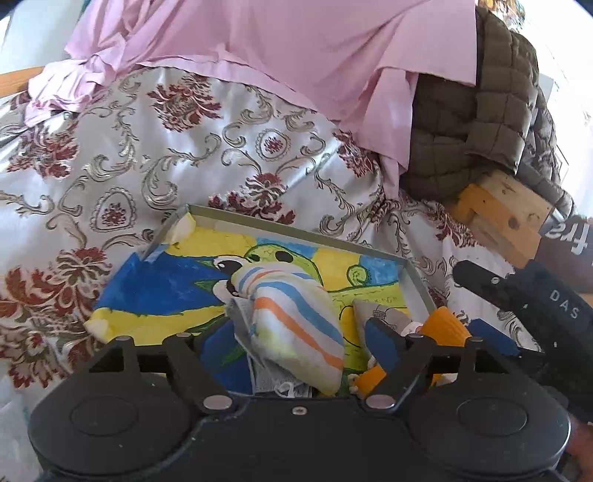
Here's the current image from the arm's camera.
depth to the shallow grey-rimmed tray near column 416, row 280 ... 396 millimeters
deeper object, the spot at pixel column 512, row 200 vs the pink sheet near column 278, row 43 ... the pink sheet near column 278, row 43
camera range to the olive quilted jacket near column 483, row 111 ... 485 millimeters
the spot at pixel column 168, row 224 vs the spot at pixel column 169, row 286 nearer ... the spot at pixel column 169, row 286
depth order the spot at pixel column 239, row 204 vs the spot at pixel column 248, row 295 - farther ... the spot at pixel column 239, row 204
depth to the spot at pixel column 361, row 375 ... 200 millimeters
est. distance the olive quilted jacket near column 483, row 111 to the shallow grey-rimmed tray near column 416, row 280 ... 468 millimeters
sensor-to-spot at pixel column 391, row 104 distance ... 573 millimeters
